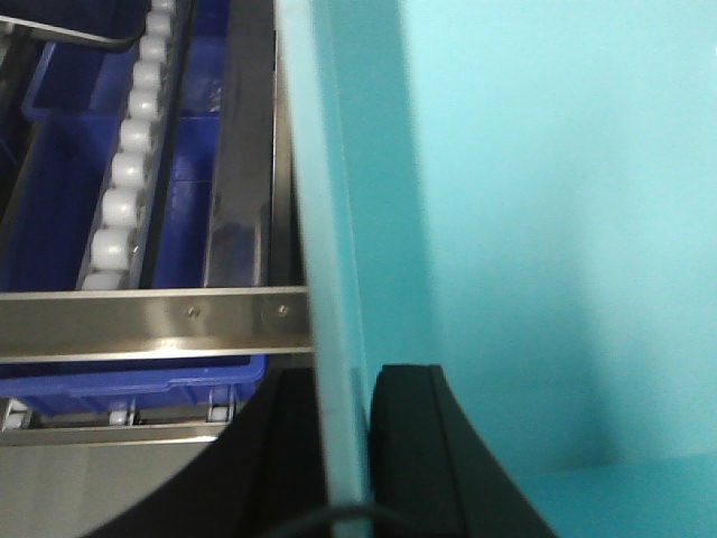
roller track visible = yes
steel rail position in the image = (x=136, y=318)
pale cyan bin pixel = (x=538, y=225)
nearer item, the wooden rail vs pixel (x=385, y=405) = not in frame
